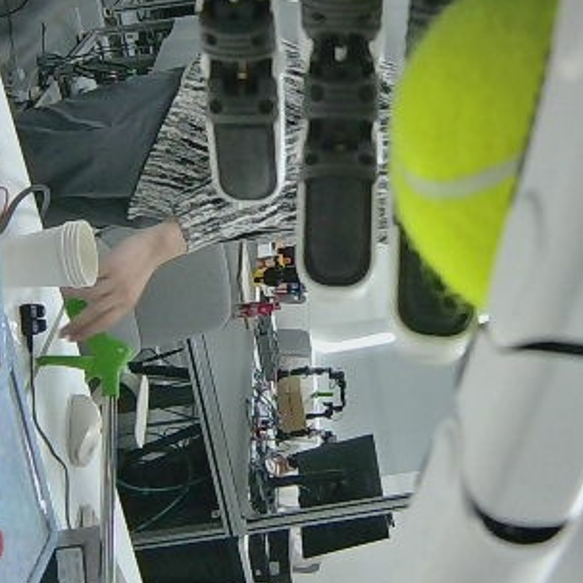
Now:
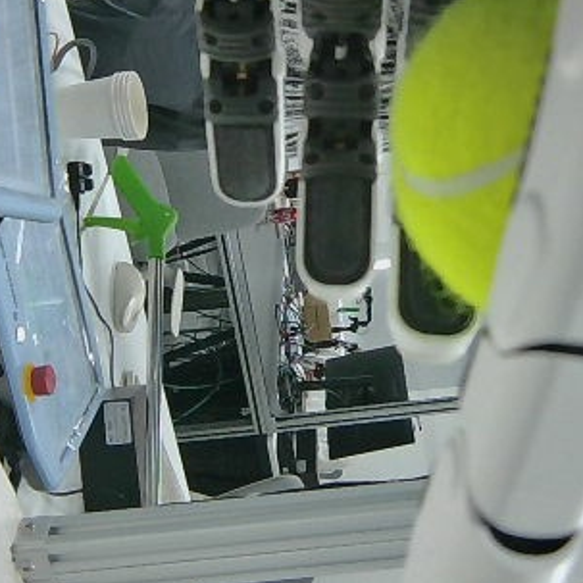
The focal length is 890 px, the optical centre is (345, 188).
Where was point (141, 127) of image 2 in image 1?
[90, 275]
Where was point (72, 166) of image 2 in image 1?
[24, 309]
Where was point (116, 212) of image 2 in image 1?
[71, 350]
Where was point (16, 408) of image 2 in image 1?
out of view
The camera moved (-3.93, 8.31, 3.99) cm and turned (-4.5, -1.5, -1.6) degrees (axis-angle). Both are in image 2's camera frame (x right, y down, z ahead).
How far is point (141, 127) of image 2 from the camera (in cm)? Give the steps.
Match in image 1: (90, 275)
Lens distortion: small
Corrected for the turn = (90, 275) rotated by (4.5, 1.5, 1.6) degrees = (115, 198)
Parallax in y = 198 - 127 = 71 px
Pixels from centre = 198 - 188 = 10 px
Depth = (focal length * move down - pixels from centre * move ahead) / parallax = (890 * 8.31 - 10 * 3.99) / 71 = (7395.9 - 39.9) / 71 = 7356 / 71 = 103.6 cm
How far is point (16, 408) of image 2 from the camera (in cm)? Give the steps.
Match in image 1: out of view, so can't triangulate
Estimated depth: about 82.7 cm
